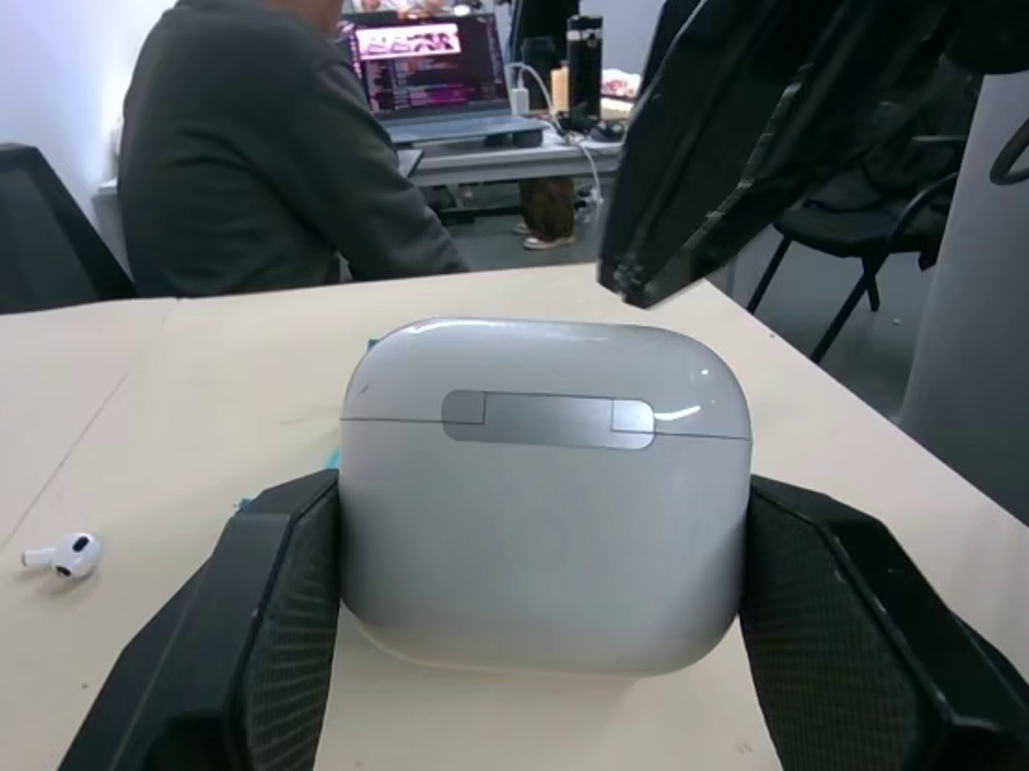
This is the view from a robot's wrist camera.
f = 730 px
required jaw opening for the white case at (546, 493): 0.050 meters
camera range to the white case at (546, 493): 0.086 meters
